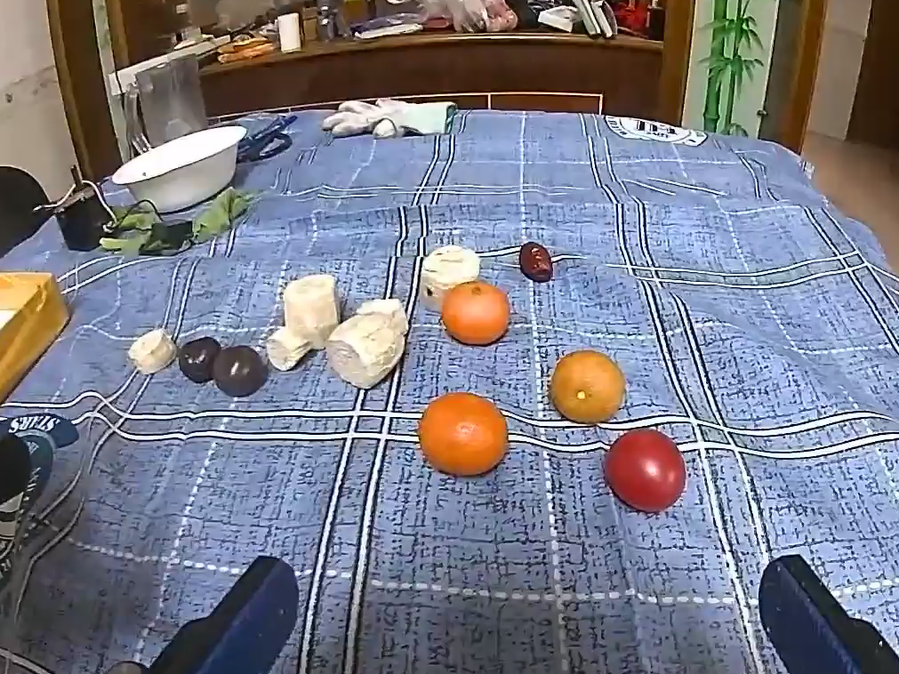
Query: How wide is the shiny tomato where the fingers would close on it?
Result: 3 cm
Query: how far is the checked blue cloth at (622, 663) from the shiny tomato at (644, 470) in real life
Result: 7 cm
